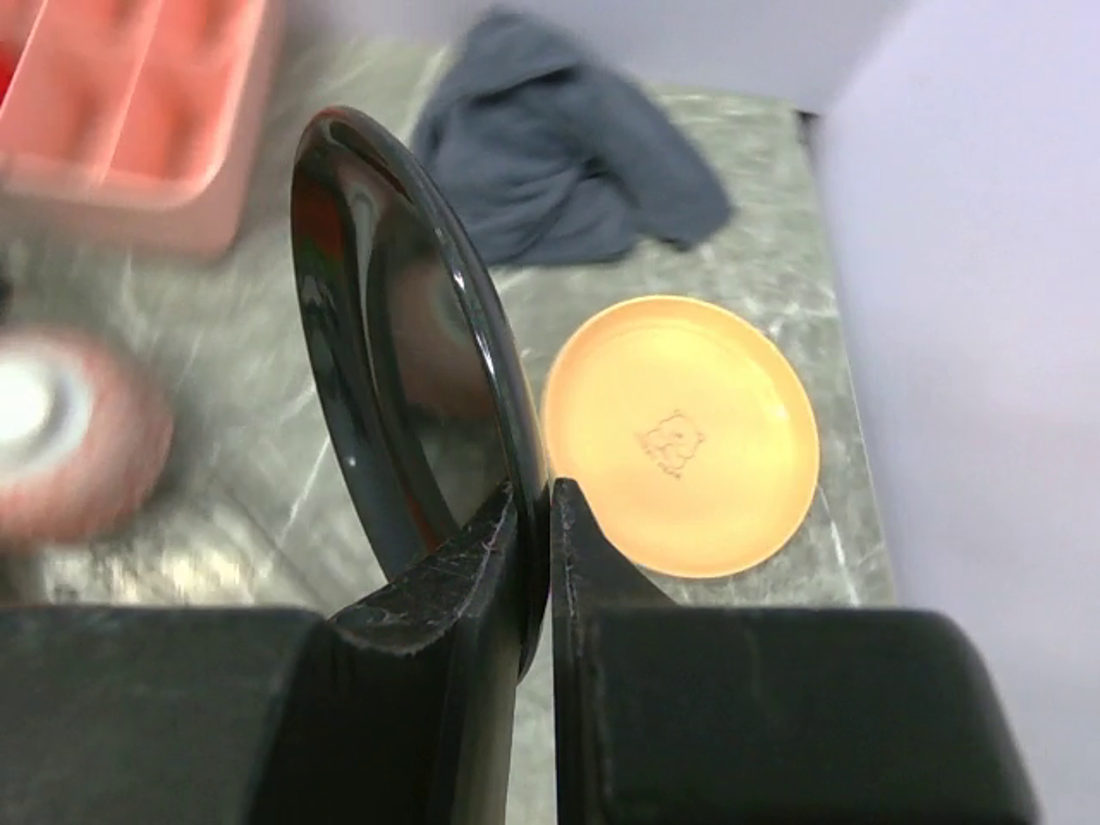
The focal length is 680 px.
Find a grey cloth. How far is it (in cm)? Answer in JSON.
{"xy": [552, 155], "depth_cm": 49.8}
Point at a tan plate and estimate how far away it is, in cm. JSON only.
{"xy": [678, 416], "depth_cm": 48.9}
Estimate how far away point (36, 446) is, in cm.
32.0
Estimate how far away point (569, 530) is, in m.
0.107
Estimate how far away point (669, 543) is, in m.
0.446
